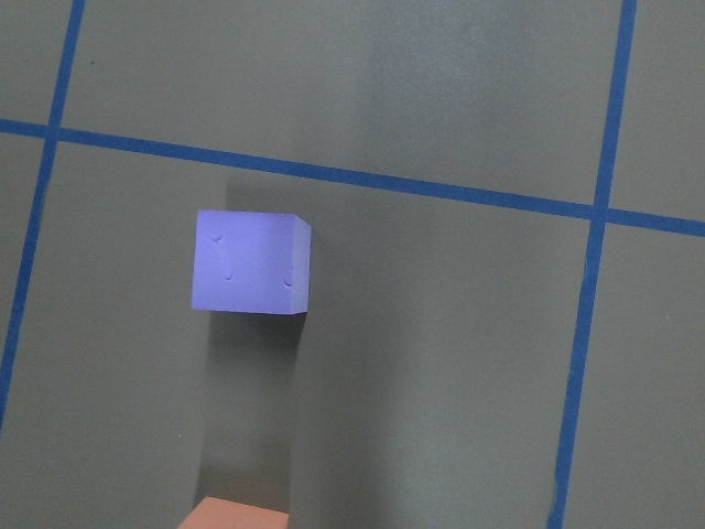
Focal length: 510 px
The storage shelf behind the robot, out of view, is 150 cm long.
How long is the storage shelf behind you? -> 150 cm
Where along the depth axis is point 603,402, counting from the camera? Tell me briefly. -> It's roughly 344 mm from the lens.
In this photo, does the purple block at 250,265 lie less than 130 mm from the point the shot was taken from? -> No
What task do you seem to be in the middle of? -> Probably picking up or moving blocks
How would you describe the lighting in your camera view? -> The lighting is rather dim, with soft shadows on the grey surface.
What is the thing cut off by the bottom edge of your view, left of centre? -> It is an orange-pink object, possibly a block, only partly in view.
